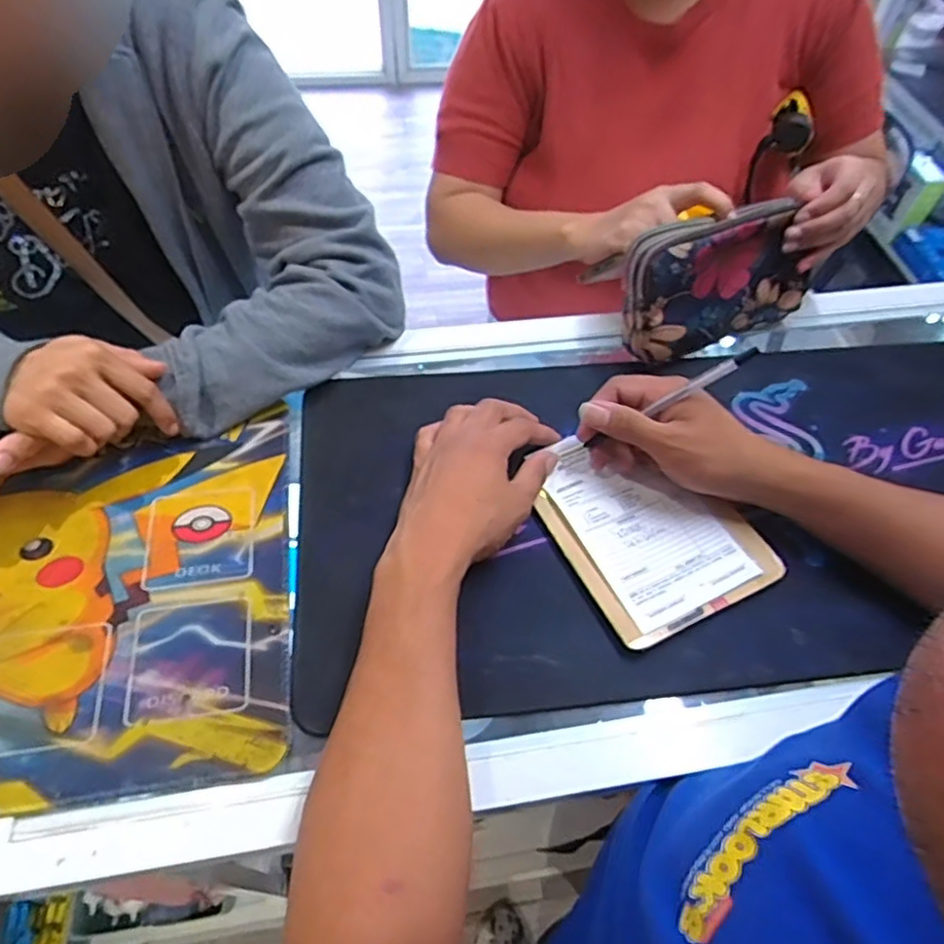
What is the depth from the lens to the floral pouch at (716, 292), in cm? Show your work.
Edges: (622, 318), (809, 273)
Physical size across the view ≈ 16.8 cm
Size in the image = √((809 − 622)² + (318 − 273)²) = 192 px
Focal length ≈ 660 px
Distance = focal length × physical size / size in the image = 660 × 16.8 / 192 = 57.8 cm
